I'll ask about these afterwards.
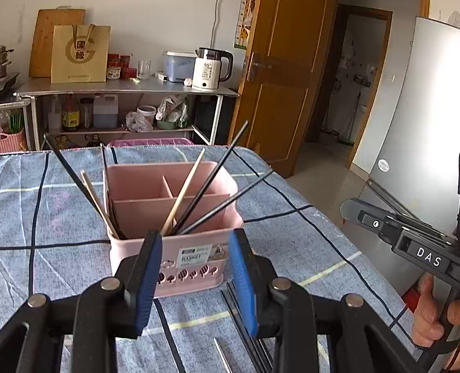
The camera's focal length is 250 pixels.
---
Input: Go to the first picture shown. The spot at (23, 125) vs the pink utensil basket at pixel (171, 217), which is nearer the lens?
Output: The pink utensil basket at pixel (171, 217)
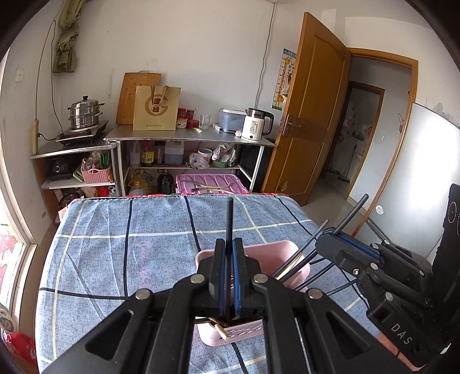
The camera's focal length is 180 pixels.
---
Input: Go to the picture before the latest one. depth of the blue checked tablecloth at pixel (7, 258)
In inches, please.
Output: 9.4 inches
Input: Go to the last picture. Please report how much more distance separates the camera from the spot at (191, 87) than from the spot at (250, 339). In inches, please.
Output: 40.1 inches
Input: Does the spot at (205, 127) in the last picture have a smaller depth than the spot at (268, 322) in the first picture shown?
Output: No
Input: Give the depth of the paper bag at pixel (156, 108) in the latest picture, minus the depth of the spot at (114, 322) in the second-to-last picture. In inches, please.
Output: 37.8 inches
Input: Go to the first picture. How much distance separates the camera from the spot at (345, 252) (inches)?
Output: 17.2 inches
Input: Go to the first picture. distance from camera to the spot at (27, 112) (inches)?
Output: 33.0 inches
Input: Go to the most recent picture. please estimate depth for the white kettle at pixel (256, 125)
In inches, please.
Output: 45.3 inches
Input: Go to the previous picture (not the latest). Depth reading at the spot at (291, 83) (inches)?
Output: 63.6 inches
